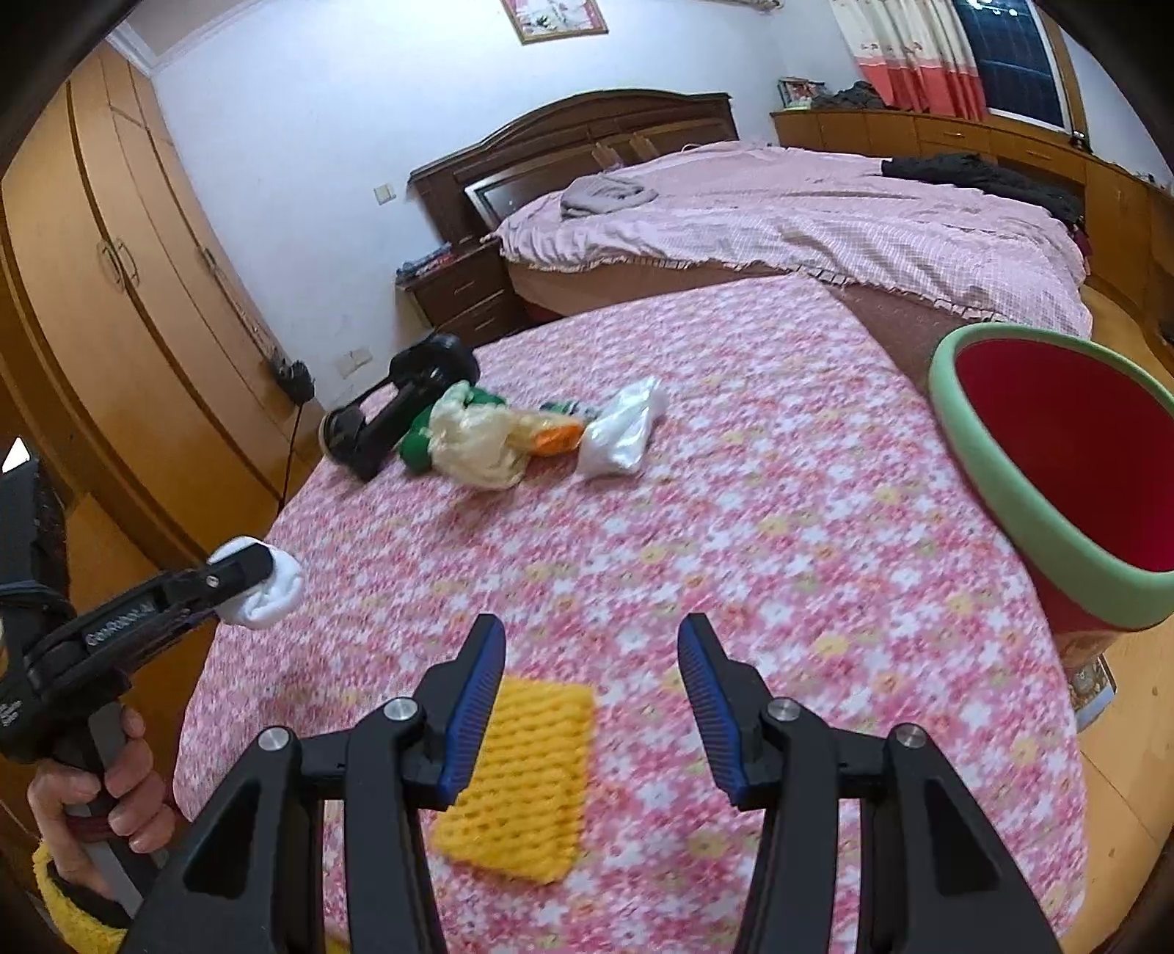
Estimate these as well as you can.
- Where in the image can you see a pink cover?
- column 808, row 221
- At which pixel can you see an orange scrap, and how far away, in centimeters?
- column 558, row 437, 27 cm
